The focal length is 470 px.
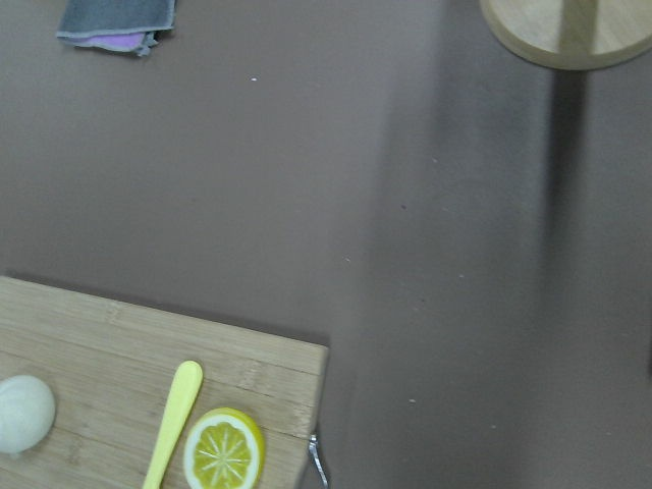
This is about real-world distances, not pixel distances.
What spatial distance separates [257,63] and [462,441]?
35.8 centimetres

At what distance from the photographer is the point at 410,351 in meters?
0.343

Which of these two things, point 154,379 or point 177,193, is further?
point 177,193

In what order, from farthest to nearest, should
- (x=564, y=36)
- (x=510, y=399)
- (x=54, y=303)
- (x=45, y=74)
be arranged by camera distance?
(x=45, y=74) → (x=54, y=303) → (x=564, y=36) → (x=510, y=399)

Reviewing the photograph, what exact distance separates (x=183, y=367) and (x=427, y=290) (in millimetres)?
194

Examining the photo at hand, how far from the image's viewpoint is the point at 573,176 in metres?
0.340

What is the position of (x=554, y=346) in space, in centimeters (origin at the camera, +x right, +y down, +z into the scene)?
(15.4, 7.1, 31.9)

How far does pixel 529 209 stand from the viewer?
343 mm

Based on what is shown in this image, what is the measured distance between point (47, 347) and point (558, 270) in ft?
1.368

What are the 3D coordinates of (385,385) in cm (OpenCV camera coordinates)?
(4.2, 10.4, 34.3)

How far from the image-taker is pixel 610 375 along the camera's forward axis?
12.10 inches

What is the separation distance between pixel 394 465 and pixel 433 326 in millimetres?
100

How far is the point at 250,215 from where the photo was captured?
1.320ft

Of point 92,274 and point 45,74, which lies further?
point 45,74

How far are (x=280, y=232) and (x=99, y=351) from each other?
180 mm

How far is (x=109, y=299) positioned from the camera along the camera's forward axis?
42.1 centimetres

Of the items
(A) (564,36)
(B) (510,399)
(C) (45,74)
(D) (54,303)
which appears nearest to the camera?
(B) (510,399)

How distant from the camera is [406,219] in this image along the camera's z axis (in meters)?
0.365

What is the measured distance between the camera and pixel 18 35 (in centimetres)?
52.9

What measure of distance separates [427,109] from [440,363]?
0.199 m

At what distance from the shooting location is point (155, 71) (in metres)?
0.465

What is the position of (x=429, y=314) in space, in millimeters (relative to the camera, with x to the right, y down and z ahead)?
(75, 52, 345)
